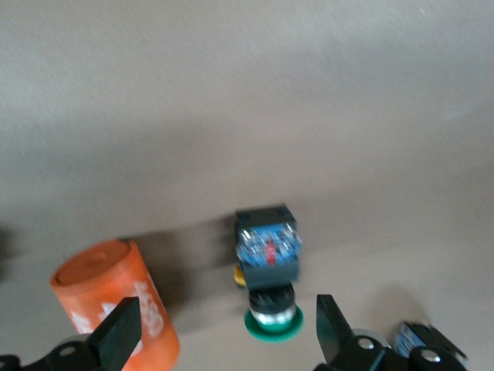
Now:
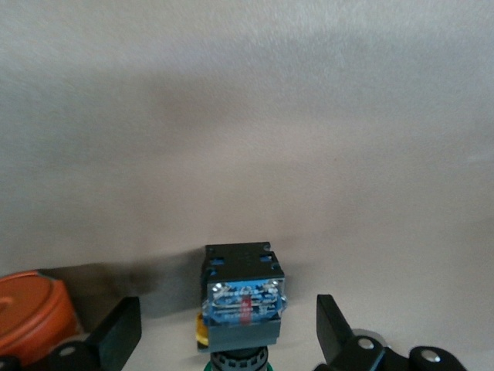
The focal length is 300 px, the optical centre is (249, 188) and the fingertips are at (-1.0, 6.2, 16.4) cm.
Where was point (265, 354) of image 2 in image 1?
[291, 291]
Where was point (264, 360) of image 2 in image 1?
[291, 297]
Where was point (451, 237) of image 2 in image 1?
[444, 188]
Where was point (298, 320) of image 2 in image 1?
[315, 268]
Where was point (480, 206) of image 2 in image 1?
[465, 158]
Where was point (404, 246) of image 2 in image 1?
[403, 199]
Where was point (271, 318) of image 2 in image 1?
[291, 258]
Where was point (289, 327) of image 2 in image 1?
[310, 273]
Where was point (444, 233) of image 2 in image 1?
[437, 185]
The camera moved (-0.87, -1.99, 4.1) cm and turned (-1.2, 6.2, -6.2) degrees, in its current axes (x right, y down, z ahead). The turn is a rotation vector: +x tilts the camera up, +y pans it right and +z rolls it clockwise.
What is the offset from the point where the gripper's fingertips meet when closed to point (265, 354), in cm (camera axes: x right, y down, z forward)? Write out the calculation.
Same point in image 1: (291, 291)
Lens distortion: small
Without the rotation = (291, 291) rotated by (1.2, -6.2, 6.2) degrees = (247, 285)
Parallax in y = 285 - 354 = -69 px
Pixels from centre = 285 - 188 = 97 px
Depth = (focal length * move down - pixels from centre * move ahead) / parallax = (300 * (-1.99) - 97 * 4.1) / (-69) = (-597 - 397.7) / (-69) = -994.7 / (-69) = 14.4 cm
Right of the camera = (x - centre x) * depth / focal length = (265 - 249) * 14.4 / 300 = 0.8 cm
Down from the camera = (y - centre y) * depth / focal length = (354 - 188) * 14.4 / 300 = 8.0 cm
Offset = (right, down, depth) - fingertips = (0.8, 8.0, 14.4) - (-1.0, 6.2, 16.4) = (1.8, 1.8, -2.0) cm
Between the fingers? maybe
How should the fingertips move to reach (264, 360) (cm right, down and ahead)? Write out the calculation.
Same point in image 1: (291, 297)
Lens distortion: small
Without the rotation = (291, 297) rotated by (1.2, -6.2, 6.2) degrees = (247, 291)
Parallax in y = 291 - 360 = -69 px
Pixels from centre = 291 - 188 = 103 px
Depth = (focal length * move down - pixels from centre * move ahead) / parallax = (300 * (-1.99) - 103 * 4.1) / (-69) = (-597 - 422.3) / (-69) = -1019.3 / (-69) = 14.8 cm
Right of the camera = (x - centre x) * depth / focal length = (264 - 249) * 14.8 / 300 = 0.7 cm
Down from the camera = (y - centre y) * depth / focal length = (360 - 188) * 14.8 / 300 = 8.5 cm
Offset = (right, down, depth) - fingertips = (0.7, 8.5, 14.8) - (-1.0, 6.2, 16.4) = (1.7, 2.3, -1.6) cm
Between the fingers? no
